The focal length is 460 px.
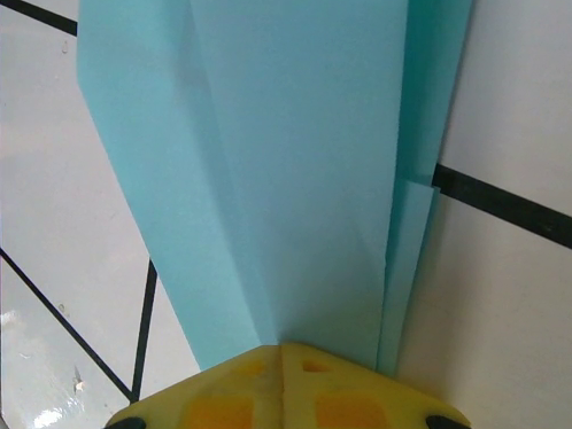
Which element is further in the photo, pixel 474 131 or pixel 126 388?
pixel 126 388

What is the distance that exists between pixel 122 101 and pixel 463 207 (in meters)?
0.09

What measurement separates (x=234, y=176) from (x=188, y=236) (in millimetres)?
24

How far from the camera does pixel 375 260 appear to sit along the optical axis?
78 millimetres

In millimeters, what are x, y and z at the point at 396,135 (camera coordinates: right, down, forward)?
(17, -12, 70)

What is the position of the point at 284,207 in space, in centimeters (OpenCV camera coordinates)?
(0.0, -0.1, 8.5)

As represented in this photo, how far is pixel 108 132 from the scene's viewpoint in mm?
119

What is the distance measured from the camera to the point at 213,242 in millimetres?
102

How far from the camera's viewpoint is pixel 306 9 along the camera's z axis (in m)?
0.07

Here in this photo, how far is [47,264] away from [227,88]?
112 millimetres

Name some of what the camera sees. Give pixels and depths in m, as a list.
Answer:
- paper plane (296,95): 0.078 m

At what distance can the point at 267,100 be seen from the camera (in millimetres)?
82

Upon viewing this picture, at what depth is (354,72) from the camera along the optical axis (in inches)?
2.79

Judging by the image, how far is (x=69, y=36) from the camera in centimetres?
12.4

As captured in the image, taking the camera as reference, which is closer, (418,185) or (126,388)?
(418,185)

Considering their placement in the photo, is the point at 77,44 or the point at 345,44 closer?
the point at 345,44

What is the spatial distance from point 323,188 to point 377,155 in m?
0.01

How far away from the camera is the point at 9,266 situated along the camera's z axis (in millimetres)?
183
